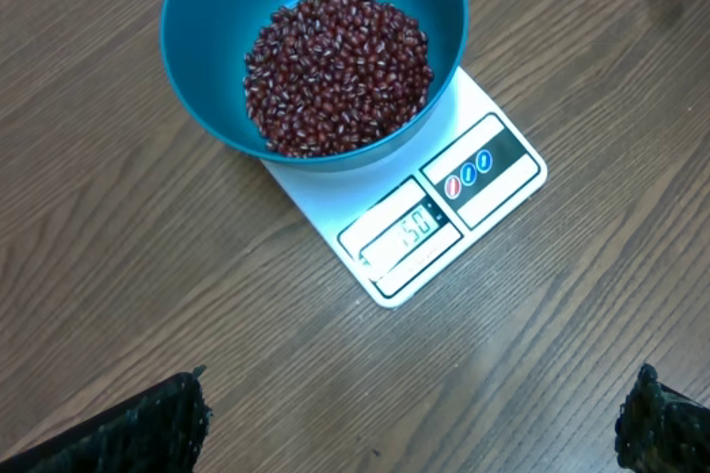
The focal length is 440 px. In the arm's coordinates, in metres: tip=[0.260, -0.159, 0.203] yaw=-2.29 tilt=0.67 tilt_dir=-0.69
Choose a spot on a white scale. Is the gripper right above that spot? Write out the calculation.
White scale: at (399, 212)
Going straight down, the gripper lands at: (425, 358)
Offset right in the image ≈ -0.018 m
Offset up in the image ≈ 0.096 m
Image right, in the arm's axes = (cos(yaw), sin(yaw)) = (cos(-2.29), sin(-2.29)) = (-0.659, -0.752)
Image up, in the arm's axes = (-sin(yaw), cos(yaw)) = (0.752, -0.659)
Move = offset right × image right + offset up × image up = -0.018 × (-0.659, -0.752) + 0.096 × (0.752, -0.659) = (0.084, -0.050) m
Target = tip + move = (0.260, -0.159) + (0.084, -0.050) = (0.344, -0.209) m
Distance to move = √(0.084² + (-0.050)²) = 0.098 m
Lined up (within 0.02 m)? 0.098 ≥ 0.02, so no
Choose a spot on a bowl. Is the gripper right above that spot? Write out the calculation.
Bowl: at (209, 25)
Going straight down, the gripper lands at: (425, 358)
Offset right in the image ≈ -0.132 m
Offset up in the image ≈ 0.197 m
Image right, in the arm's axes = (cos(yaw), sin(yaw)) = (cos(-2.29), sin(-2.29)) = (-0.659, -0.752)
Image up, in the arm's axes = (-sin(yaw), cos(yaw)) = (0.752, -0.659)
Move = offset right × image right + offset up × image up = -0.132 × (-0.659, -0.752) + 0.197 × (0.752, -0.659) = (0.235, -0.031) m
Target = tip + move = (0.260, -0.159) + (0.235, -0.031) = (0.495, -0.190) m
Distance to move = √(0.235² + (-0.031)²) = 0.237 m
Lined up (within 0.02 m)? 0.237 ≥ 0.02, so no
